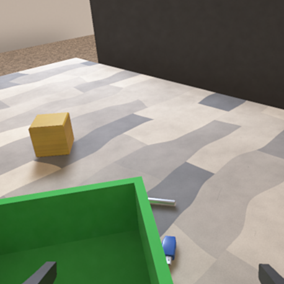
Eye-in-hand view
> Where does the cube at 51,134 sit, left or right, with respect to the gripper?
left
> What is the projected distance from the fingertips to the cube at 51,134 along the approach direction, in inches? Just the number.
9.3
